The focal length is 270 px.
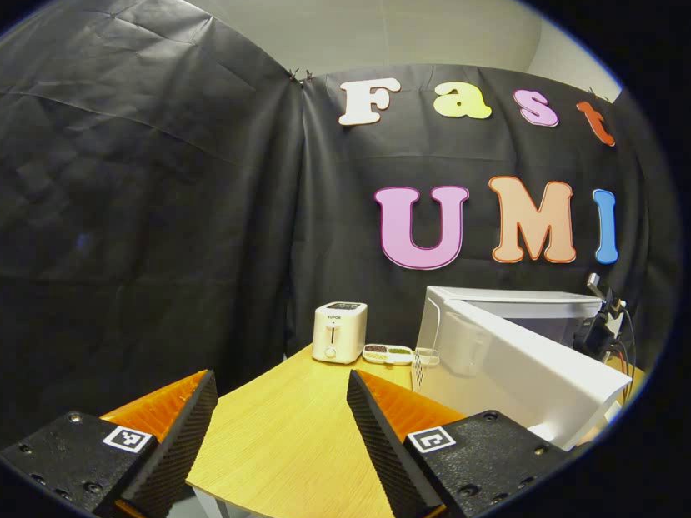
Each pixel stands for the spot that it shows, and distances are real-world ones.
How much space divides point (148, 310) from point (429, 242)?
0.801 metres

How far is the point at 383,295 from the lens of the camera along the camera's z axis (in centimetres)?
89.7

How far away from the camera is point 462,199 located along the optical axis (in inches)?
31.09

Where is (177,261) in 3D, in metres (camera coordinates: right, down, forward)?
(-0.349, 0.006, 0.476)

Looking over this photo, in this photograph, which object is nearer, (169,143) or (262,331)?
(169,143)

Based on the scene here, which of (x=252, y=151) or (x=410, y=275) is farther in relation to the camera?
(x=410, y=275)

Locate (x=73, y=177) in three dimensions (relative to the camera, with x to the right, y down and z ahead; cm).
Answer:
(-43.2, -15.9, 24.4)

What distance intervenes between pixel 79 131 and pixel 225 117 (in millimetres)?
436

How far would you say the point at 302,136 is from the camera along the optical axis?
1.001m

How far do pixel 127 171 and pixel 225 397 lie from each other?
0.523m

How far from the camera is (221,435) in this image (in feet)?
0.881

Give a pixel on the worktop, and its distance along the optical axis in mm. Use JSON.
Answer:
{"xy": [282, 444], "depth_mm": 284}

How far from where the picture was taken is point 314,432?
32.8 centimetres

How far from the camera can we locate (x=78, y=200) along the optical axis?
0.854 ft

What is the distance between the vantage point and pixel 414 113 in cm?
87.5

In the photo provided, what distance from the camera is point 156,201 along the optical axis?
1.382 ft

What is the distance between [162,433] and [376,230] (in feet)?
2.911

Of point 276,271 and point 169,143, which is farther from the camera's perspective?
point 276,271
